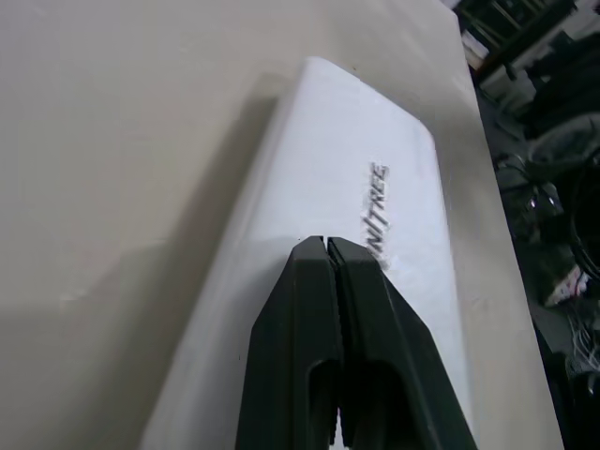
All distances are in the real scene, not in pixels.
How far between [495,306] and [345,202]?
12.3cm

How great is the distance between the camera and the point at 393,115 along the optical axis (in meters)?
0.170

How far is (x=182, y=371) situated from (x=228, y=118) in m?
0.102

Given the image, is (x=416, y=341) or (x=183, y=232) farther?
(x=183, y=232)

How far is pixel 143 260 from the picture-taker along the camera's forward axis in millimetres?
103

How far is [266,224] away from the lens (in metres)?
0.103

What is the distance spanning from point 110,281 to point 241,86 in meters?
0.103

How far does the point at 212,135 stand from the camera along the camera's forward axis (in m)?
0.139

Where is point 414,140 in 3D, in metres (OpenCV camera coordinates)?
(0.053, -0.040, 0.169)

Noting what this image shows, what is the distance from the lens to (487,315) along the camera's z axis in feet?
0.601

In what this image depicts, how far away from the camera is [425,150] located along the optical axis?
17.0 cm

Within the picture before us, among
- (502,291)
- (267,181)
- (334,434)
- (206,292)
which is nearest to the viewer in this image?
(334,434)

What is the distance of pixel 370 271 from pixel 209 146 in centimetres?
8.7

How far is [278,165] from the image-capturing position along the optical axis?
0.117 metres

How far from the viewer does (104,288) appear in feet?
0.309

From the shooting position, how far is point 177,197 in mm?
118

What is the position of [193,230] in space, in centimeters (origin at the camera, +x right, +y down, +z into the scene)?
(-3.3, 0.1, 11.6)

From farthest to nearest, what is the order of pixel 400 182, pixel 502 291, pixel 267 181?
pixel 502 291, pixel 400 182, pixel 267 181

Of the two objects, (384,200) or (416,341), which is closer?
(416,341)

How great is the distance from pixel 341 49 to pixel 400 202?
0.148m

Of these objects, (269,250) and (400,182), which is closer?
(269,250)

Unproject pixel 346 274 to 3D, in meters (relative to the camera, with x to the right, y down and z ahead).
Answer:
(0.009, 0.009, 0.072)
